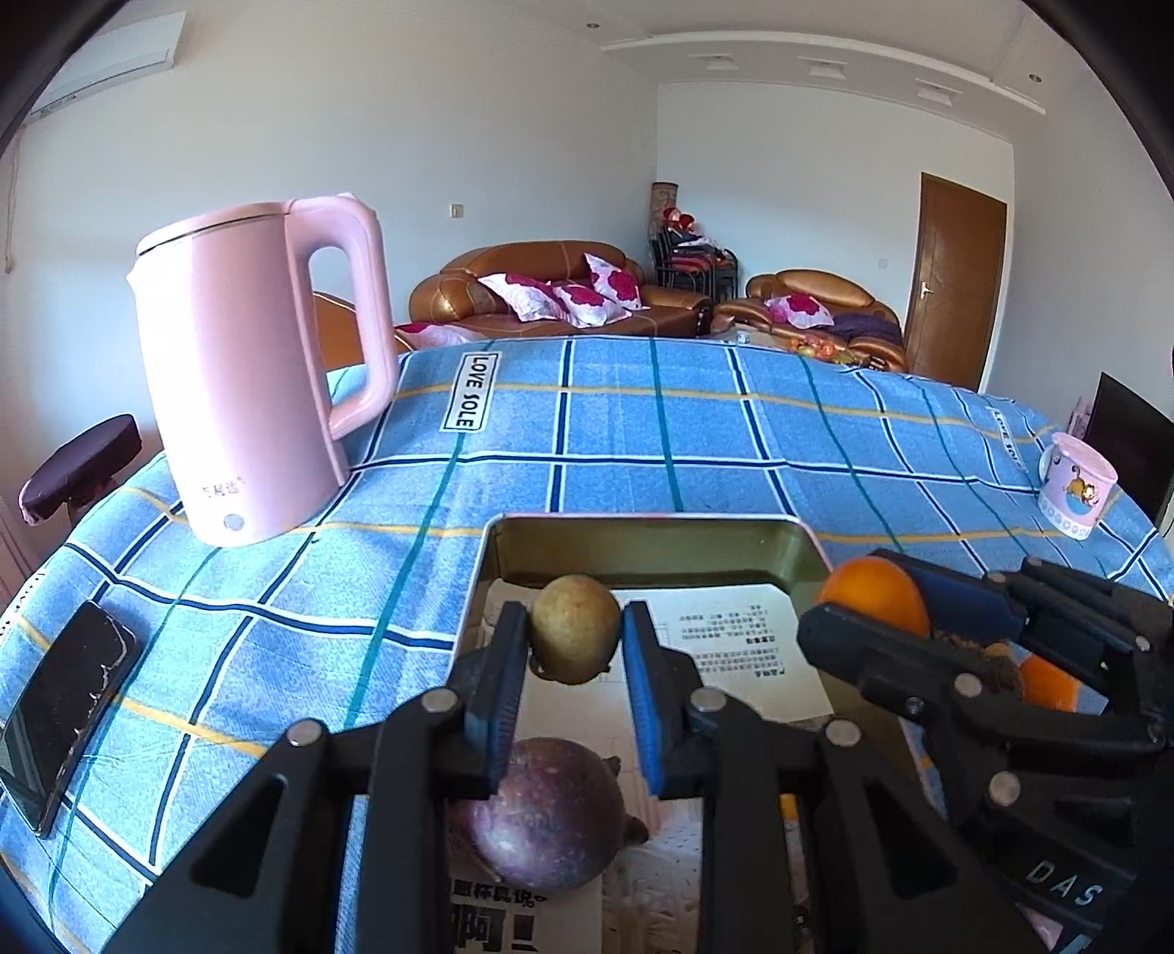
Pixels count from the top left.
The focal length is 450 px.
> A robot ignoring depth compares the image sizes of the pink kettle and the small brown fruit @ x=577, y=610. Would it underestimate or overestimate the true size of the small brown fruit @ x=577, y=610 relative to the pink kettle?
overestimate
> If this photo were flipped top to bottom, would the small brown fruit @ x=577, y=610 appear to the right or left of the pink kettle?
right
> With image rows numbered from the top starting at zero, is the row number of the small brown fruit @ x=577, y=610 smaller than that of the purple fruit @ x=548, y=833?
yes
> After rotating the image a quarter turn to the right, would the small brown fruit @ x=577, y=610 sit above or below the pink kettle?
below
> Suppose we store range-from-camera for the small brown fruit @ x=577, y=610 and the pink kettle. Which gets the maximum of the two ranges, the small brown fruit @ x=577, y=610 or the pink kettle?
the pink kettle
